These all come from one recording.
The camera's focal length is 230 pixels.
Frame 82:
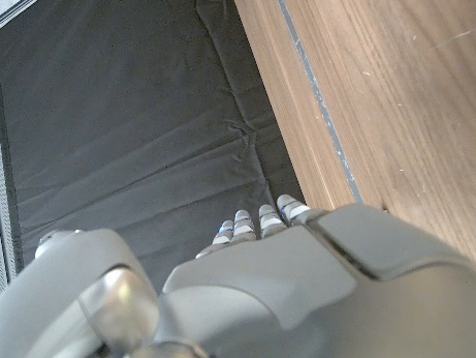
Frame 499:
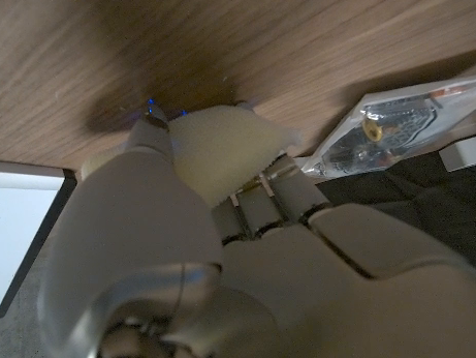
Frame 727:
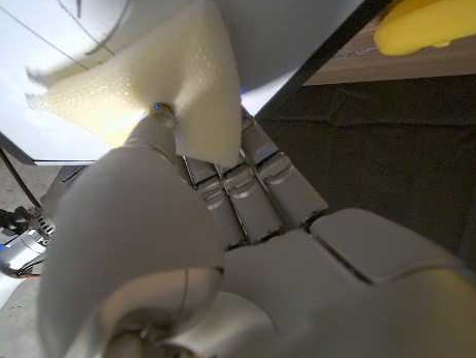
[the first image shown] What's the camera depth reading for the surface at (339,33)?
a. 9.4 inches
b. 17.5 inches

a

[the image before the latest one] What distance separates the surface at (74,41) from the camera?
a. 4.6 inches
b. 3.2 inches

b

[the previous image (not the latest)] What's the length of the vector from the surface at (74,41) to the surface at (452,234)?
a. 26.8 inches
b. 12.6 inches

a

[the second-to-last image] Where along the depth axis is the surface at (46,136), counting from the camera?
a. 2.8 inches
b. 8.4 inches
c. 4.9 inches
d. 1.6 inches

c

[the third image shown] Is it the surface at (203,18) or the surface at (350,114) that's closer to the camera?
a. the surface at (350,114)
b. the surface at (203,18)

b

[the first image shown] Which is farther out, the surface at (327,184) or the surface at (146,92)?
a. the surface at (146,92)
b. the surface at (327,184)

a

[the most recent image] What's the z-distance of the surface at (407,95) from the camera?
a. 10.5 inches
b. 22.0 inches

b

